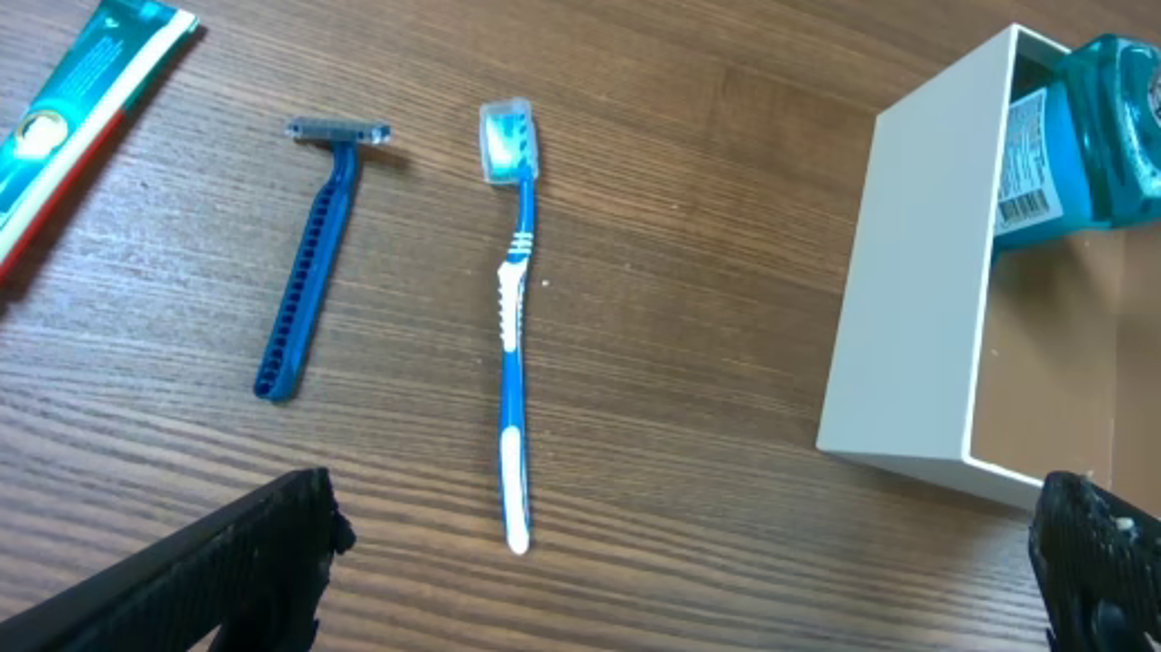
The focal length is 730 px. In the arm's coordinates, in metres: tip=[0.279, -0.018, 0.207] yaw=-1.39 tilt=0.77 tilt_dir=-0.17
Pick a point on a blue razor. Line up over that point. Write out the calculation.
Blue razor: at (339, 133)
Going straight down, the gripper lands at: (512, 458)
Error right in the picture ~ -0.078 m
Error up in the picture ~ 0.125 m
Picture right, in the arm's axes = (cos(yaw), sin(yaw)) = (cos(-1.39), sin(-1.39)) = (0.180, -0.984)
Picture up, in the arm's axes = (-sin(yaw), cos(yaw)) = (0.984, 0.180)
Move = error right * picture right + error up * picture up = -0.078 * (0.180, -0.984) + 0.125 * (0.984, 0.180) = (0.109, 0.099) m
New position = tip + move = (0.279, -0.018) + (0.109, 0.099) = (0.388, 0.081) m
Distance to move = sqrt(0.109**2 + 0.099**2) = 0.147 m
Lined up already (within 0.02 m)? 0.147 >= 0.02, so no
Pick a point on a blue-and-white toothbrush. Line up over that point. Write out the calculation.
Blue-and-white toothbrush: at (509, 133)
Going straight down, the gripper lands at: (512, 458)
Error right in the picture ~ -0.011 m
Error up in the picture ~ 0.135 m
Picture right, in the arm's axes = (cos(yaw), sin(yaw)) = (cos(-1.39), sin(-1.39)) = (0.180, -0.984)
Picture up, in the arm's axes = (-sin(yaw), cos(yaw)) = (0.984, 0.180)
Move = error right * picture right + error up * picture up = -0.011 * (0.180, -0.984) + 0.135 * (0.984, 0.180) = (0.131, 0.035) m
New position = tip + move = (0.279, -0.018) + (0.131, 0.035) = (0.410, 0.017) m
Distance to move = sqrt(0.131**2 + 0.035**2) = 0.136 m
Lined up already (within 0.02 m)? 0.136 >= 0.02, so no
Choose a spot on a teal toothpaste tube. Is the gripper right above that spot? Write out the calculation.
Teal toothpaste tube: at (135, 28)
Going straight down, the gripper lands at: (512, 458)
Error right in the picture ~ -0.155 m
Error up in the picture ~ 0.159 m
Picture right, in the arm's axes = (cos(yaw), sin(yaw)) = (cos(-1.39), sin(-1.39)) = (0.180, -0.984)
Picture up, in the arm's axes = (-sin(yaw), cos(yaw)) = (0.984, 0.180)
Move = error right * picture right + error up * picture up = -0.155 * (0.180, -0.984) + 0.159 * (0.984, 0.180) = (0.129, 0.181) m
New position = tip + move = (0.279, -0.018) + (0.129, 0.181) = (0.408, 0.163) m
Distance to move = sqrt(0.129**2 + 0.181**2) = 0.222 m
Lined up (within 0.02 m)? 0.222 >= 0.02, so no
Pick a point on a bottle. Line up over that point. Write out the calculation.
Bottle: at (1101, 128)
Going straight down, the gripper lands at: (512, 458)
Error right in the picture ~ 0.200 m
Error up in the picture ~ 0.126 m
Picture right, in the arm's axes = (cos(yaw), sin(yaw)) = (cos(-1.39), sin(-1.39)) = (0.180, -0.984)
Picture up, in the arm's axes = (-sin(yaw), cos(yaw)) = (0.984, 0.180)
Move = error right * picture right + error up * picture up = 0.200 * (0.180, -0.984) + 0.126 * (0.984, 0.180) = (0.160, -0.174) m
New position = tip + move = (0.279, -0.018) + (0.160, -0.174) = (0.439, -0.192) m
Distance to move = sqrt(0.160**2 + (-0.174)**2) = 0.236 m
Lined up already (within 0.02 m)? 0.236 >= 0.02, so no
